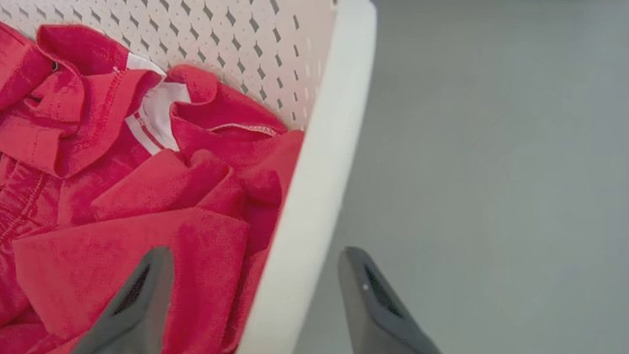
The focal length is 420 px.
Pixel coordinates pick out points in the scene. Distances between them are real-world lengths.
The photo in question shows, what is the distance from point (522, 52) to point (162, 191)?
185mm

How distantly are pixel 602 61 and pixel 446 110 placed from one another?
0.077 metres

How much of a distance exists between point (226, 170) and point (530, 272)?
0.423 feet

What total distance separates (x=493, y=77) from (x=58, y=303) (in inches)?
8.80

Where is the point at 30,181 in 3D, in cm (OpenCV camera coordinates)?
(-14.4, 0.1, 19.5)

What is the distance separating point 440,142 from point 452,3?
0.284 feet

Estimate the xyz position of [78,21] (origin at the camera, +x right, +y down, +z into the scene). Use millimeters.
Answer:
(-126, -83, 217)

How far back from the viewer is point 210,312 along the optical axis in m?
0.135

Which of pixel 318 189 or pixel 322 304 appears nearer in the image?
pixel 318 189

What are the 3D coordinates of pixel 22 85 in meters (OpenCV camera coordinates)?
(-0.154, -0.049, 0.207)

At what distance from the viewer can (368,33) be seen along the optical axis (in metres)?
0.088

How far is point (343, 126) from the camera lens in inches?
2.90

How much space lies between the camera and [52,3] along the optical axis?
8.22 inches

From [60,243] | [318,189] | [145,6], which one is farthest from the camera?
[145,6]

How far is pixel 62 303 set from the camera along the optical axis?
0.509 ft

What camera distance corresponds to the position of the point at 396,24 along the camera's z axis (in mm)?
244

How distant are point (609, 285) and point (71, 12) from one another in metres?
0.274

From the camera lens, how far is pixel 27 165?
0.643ft

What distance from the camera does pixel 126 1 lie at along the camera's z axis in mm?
199

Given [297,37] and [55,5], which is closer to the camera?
[297,37]

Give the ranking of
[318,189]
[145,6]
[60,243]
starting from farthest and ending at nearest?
1. [145,6]
2. [60,243]
3. [318,189]

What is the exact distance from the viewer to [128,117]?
205mm
